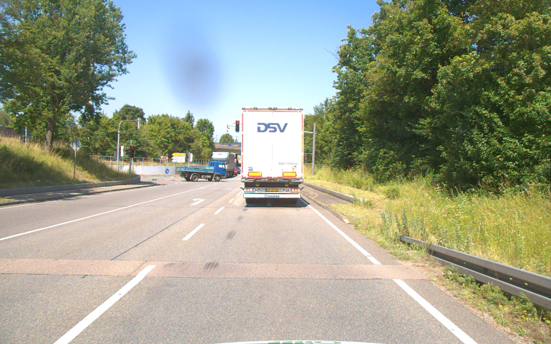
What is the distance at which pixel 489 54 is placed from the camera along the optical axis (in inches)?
585

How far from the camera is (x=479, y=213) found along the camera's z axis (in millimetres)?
11988

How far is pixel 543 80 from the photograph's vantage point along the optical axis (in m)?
13.7

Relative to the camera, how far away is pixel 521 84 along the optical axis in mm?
13725

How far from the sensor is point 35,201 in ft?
64.0

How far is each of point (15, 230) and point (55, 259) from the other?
4287mm

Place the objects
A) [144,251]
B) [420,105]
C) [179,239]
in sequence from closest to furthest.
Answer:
[144,251]
[179,239]
[420,105]

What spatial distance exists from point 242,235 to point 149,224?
3.25 meters

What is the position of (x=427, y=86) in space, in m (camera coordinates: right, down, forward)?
(7.40, -3.99, 23.32)

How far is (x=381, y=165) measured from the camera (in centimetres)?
2453

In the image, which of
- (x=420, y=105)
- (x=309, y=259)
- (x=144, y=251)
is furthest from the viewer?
(x=420, y=105)

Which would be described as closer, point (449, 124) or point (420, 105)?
point (449, 124)

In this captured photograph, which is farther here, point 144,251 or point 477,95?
point 477,95

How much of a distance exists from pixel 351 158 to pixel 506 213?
88.6 ft

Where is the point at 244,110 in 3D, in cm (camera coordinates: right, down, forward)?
(-142, -226, 1874)

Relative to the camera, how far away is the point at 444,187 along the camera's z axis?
16660mm

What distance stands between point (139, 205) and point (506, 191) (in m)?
13.5

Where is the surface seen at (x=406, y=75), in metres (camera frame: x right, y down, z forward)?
(5.92, -4.21, 21.73)

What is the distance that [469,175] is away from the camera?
16213mm

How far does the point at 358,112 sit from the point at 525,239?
27514 mm

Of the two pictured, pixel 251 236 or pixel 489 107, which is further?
pixel 489 107

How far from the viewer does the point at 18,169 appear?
25372 mm

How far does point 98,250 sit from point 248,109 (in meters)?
11.2
